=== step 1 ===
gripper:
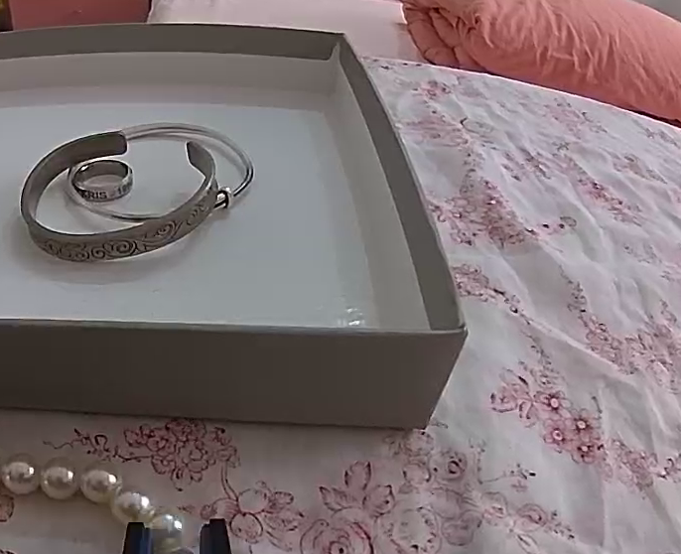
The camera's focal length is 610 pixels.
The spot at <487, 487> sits 5.6 inches from the camera.
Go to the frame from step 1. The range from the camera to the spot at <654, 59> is 40.1 inches.
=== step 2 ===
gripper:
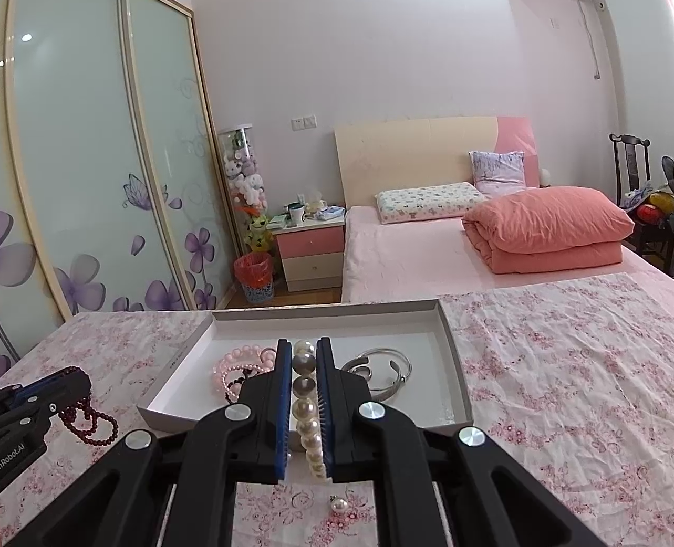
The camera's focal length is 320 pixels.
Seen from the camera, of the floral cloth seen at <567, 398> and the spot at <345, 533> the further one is the floral cloth seen at <567, 398>.
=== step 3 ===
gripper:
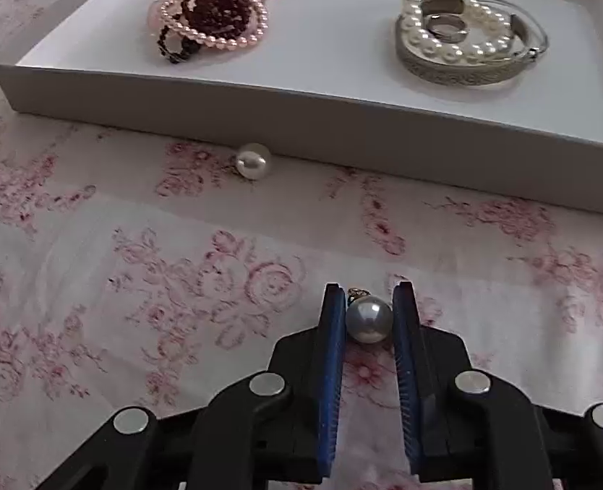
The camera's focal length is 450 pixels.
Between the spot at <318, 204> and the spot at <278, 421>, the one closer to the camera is the spot at <278, 421>.
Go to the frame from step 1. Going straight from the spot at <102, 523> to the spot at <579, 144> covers 12.0 inches.
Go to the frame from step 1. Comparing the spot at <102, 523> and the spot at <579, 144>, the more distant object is the spot at <579, 144>.
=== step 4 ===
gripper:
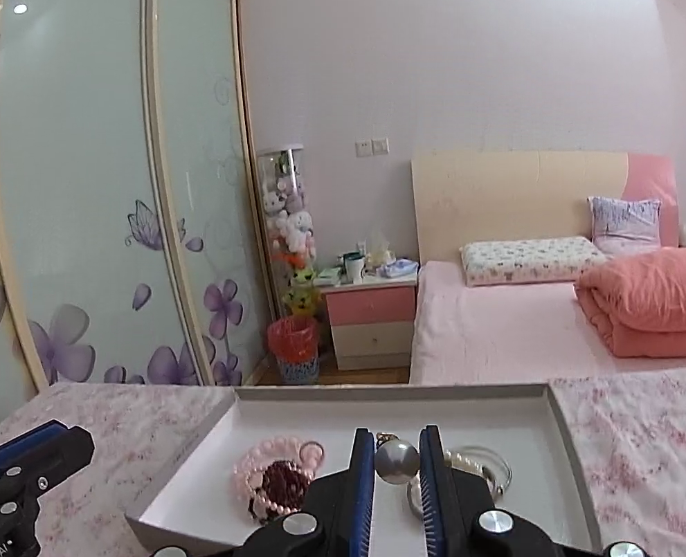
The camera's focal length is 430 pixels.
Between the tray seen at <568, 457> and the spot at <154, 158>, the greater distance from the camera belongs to the spot at <154, 158>.
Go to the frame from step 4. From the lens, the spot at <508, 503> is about 10.1 inches away.
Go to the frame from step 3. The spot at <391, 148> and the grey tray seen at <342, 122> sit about 0.7 inches from each other.
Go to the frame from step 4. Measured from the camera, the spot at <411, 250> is 89.9 inches away.
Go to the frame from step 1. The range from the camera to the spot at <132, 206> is 8.1 inches.
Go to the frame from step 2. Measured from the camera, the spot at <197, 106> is 74.9 inches away.
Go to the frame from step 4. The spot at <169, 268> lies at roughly 63.7 inches from the camera.
